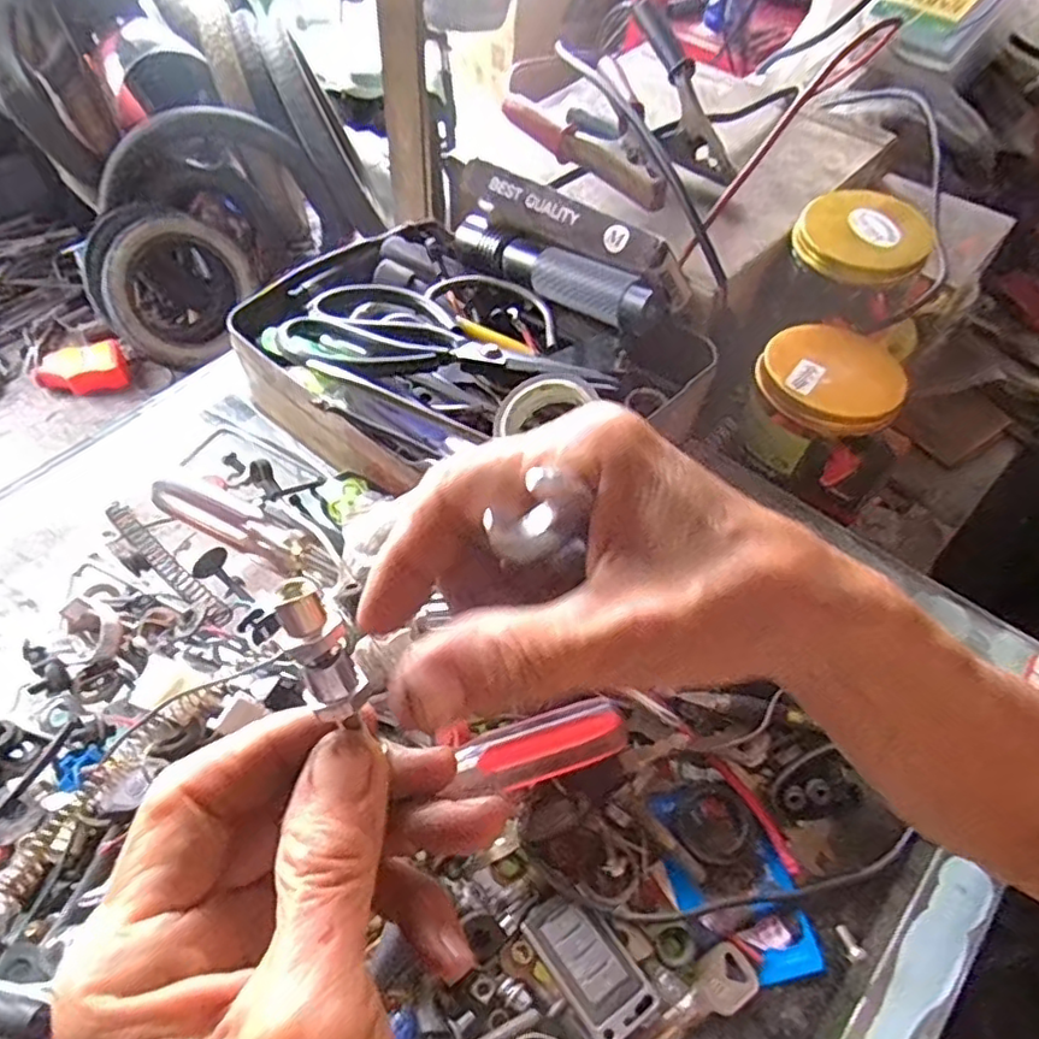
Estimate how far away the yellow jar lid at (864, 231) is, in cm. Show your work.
Opposite edges: (790, 238), (936, 238)
True span ≈ 9.3 cm
Span in pixels = 936 − 790 = 146 px
Focal length ≈ 710 px
Depth = focal length × true span / span in pixels = 710 × 9.3 / 146 = 45.2 cm
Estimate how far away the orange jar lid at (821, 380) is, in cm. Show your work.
Opposite edges: (753, 380), (909, 381)
True span ≈ 9.2 cm
Span in pixels = √((909 − 753)² + (381 − 380)²) = 156 px
Depth = focal length × true span / span in pixels = 710 × 9.2 / 156 = 41.9 cm
